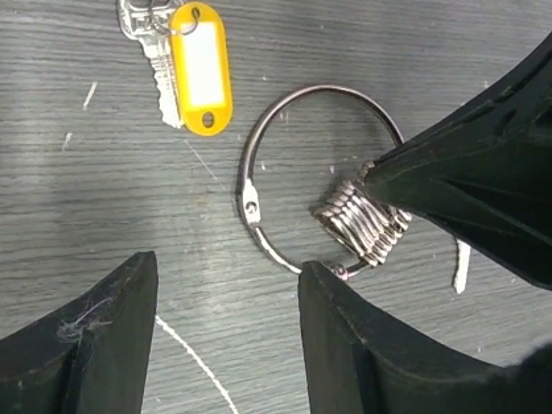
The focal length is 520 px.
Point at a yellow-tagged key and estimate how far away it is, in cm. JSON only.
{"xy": [200, 52], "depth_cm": 19.1}
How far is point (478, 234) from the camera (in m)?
0.187
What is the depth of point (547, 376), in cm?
3.9
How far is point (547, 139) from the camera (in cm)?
13.3
